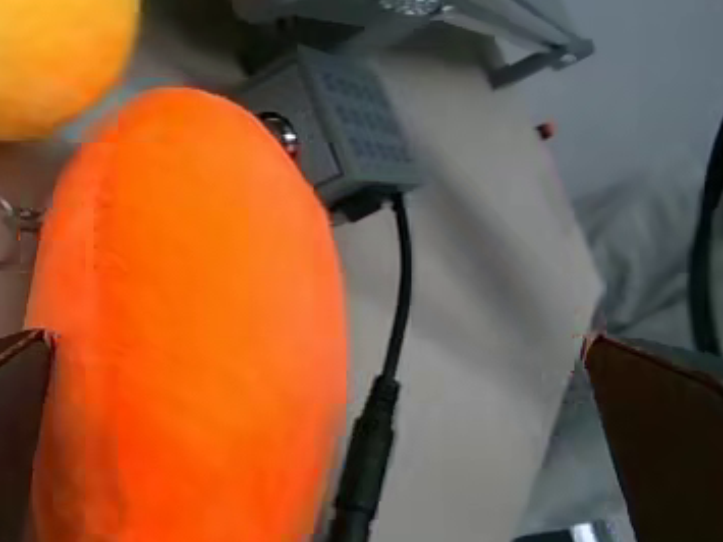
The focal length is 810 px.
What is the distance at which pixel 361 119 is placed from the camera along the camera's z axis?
22.4cm

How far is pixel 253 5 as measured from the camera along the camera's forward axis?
0.537 feet

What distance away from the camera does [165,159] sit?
0.110m

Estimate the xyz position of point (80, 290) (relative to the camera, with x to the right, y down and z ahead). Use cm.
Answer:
(-3.6, 0.2, 10.0)

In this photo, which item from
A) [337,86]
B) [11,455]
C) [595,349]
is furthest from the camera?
[337,86]

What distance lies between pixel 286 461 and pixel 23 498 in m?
0.036

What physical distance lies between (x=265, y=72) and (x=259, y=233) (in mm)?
105

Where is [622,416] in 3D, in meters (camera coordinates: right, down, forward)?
(0.031, 0.018, 0.100)

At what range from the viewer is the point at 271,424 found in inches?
4.22

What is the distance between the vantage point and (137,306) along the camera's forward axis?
9.9 centimetres

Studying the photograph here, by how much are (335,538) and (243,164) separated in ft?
0.329

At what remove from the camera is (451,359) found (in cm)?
30.9

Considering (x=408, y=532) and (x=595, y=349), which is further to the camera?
(x=408, y=532)

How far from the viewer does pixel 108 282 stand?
0.100m

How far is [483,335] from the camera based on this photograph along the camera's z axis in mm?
363

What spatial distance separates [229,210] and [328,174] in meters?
0.094

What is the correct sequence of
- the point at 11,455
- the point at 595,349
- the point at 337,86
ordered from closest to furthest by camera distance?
the point at 11,455, the point at 595,349, the point at 337,86

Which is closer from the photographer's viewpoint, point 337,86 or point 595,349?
point 595,349

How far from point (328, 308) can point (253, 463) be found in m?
0.032

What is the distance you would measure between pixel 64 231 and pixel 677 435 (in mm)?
79

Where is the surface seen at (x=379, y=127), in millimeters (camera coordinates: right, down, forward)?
(5, -41, 235)

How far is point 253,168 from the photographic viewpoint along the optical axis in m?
0.120
